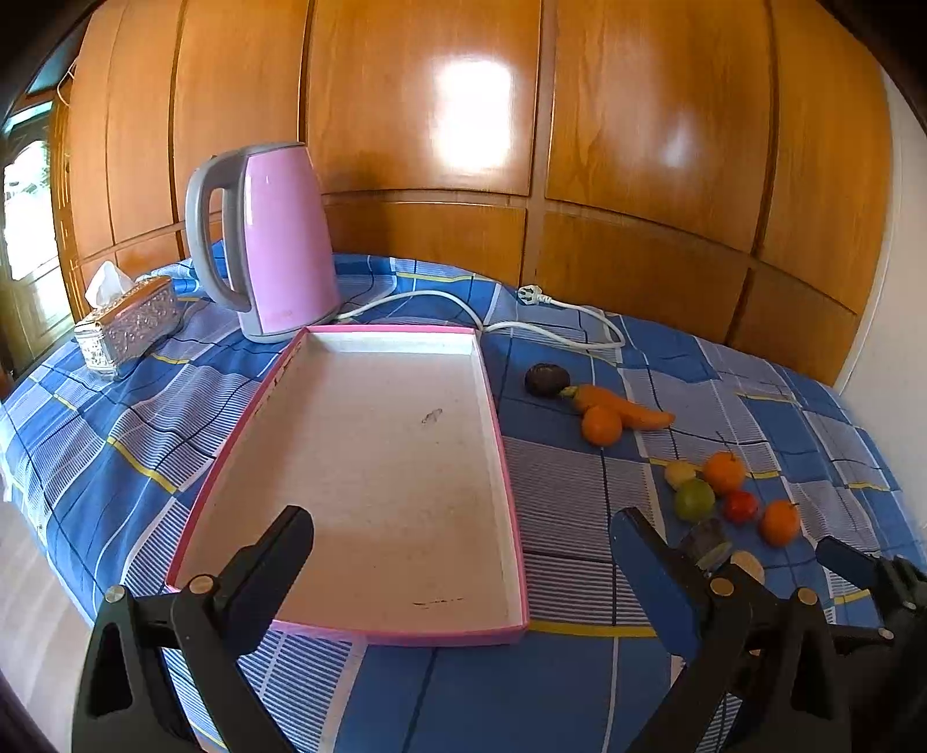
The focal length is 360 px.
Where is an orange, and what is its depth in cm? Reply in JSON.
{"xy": [600, 421], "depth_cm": 27.8}
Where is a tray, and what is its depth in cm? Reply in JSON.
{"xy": [371, 427], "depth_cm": 27.8}
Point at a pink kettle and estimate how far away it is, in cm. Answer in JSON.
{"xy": [275, 231], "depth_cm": 32.2}
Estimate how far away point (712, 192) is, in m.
0.37
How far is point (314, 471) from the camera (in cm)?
23.5
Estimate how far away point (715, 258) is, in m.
0.43
